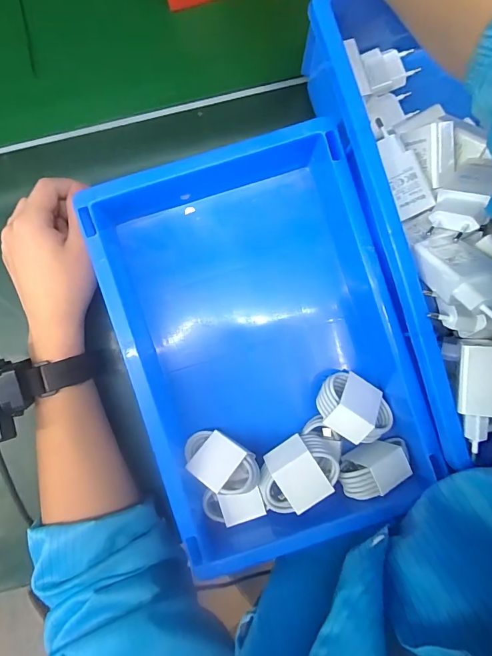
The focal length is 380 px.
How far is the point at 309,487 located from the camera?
0.299 m

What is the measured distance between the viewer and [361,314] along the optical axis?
34.2 cm

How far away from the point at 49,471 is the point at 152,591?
121 mm

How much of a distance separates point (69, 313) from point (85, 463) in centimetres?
12.2

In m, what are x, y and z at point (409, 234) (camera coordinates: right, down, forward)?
(0.129, -0.074, 0.301)

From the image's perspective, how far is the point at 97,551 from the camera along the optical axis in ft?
0.930

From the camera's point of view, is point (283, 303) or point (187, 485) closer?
point (187, 485)

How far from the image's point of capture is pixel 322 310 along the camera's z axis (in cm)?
34.7

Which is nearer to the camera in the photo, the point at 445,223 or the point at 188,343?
the point at 445,223

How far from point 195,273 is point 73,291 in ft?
0.338

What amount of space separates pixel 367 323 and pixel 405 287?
76 millimetres

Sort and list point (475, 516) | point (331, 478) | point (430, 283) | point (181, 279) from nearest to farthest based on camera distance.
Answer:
1. point (475, 516)
2. point (430, 283)
3. point (331, 478)
4. point (181, 279)

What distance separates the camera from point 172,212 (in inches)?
13.45

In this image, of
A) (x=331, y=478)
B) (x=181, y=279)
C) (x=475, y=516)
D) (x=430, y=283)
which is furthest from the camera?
(x=181, y=279)

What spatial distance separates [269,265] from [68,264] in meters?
0.168

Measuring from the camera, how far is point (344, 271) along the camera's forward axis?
1.125 ft

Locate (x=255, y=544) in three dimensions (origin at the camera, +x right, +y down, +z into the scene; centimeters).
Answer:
(0.8, 18.0, 31.7)

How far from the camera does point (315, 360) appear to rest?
1.135 ft

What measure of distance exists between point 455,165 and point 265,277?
176 mm

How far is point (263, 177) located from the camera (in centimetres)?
34.2

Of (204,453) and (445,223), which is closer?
(445,223)

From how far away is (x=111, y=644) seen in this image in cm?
24.4

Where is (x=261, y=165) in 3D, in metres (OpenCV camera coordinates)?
(0.014, -0.145, 0.337)
